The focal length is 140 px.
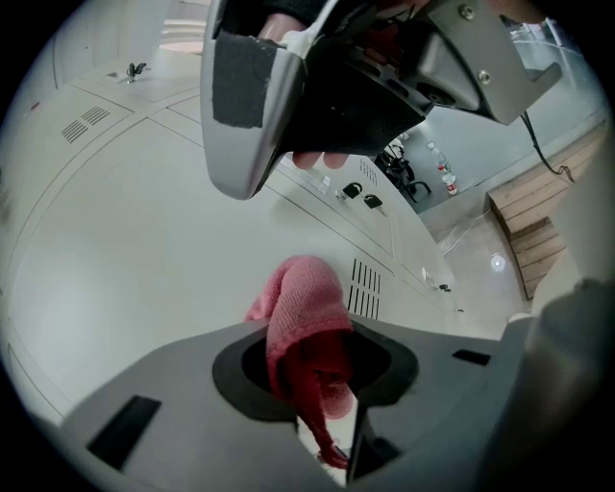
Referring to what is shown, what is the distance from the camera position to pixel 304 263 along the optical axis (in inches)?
4.26

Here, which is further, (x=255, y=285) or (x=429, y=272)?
(x=429, y=272)

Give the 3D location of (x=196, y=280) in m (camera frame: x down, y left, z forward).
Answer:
(0.025, 0.077, 0.083)

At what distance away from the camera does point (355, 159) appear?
29.7 cm

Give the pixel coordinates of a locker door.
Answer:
(126, 240)

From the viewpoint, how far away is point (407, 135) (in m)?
1.332

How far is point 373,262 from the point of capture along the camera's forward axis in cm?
19.8

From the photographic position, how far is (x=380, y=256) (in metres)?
0.214

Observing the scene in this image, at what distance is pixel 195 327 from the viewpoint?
73mm

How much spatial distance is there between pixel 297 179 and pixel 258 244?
10.0 centimetres

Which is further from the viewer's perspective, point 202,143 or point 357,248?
point 357,248

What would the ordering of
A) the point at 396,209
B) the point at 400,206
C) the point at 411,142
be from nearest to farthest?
the point at 396,209, the point at 400,206, the point at 411,142

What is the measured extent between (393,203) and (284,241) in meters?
0.335

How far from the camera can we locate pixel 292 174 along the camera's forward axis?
168 mm

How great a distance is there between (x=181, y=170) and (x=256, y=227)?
0.088 metres

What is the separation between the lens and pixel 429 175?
923mm

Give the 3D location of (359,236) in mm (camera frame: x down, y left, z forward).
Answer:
(-10, -72, 199)

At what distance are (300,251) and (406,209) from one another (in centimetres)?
42.9

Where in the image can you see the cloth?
(306, 312)
